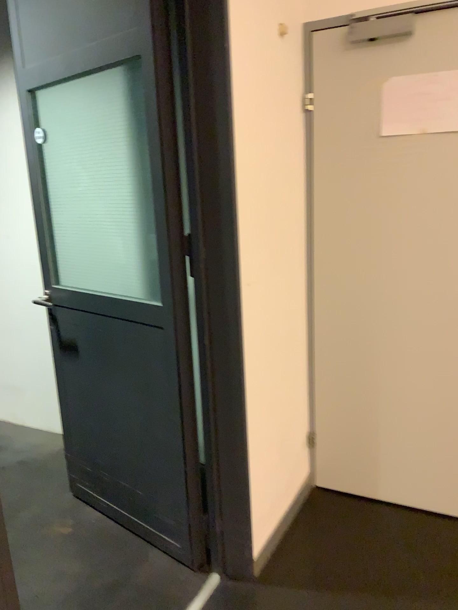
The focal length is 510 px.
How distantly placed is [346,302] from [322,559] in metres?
1.03

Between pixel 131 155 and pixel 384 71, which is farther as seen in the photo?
pixel 384 71

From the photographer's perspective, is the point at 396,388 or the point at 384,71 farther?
the point at 396,388

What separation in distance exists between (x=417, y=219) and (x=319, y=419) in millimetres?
1003

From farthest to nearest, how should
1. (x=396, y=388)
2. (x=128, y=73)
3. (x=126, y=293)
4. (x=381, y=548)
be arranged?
(x=396, y=388) → (x=381, y=548) → (x=126, y=293) → (x=128, y=73)

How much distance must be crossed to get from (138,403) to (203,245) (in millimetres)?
709

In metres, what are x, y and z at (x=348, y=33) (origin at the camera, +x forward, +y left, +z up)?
(1.93, -0.45, 1.03)

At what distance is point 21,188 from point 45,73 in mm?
965

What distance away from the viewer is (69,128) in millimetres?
1918

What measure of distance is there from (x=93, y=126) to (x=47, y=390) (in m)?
1.87

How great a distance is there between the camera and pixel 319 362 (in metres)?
2.31

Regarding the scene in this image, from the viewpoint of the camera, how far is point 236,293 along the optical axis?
1.66 metres

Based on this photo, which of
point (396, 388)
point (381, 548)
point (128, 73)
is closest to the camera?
point (128, 73)

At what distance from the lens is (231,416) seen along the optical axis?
175cm

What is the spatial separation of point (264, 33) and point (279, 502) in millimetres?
1850

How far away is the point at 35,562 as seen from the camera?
79.7 inches

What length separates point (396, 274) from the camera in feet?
6.81

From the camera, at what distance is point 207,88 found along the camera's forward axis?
1.52 metres

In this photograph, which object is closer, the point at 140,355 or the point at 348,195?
the point at 140,355

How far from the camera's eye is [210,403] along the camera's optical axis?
1.77 m

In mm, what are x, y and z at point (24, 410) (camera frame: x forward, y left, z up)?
(3242, 1315, -681)

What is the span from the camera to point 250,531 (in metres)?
1.88

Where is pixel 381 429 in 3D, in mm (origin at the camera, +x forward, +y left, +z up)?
(2252, -673, -558)
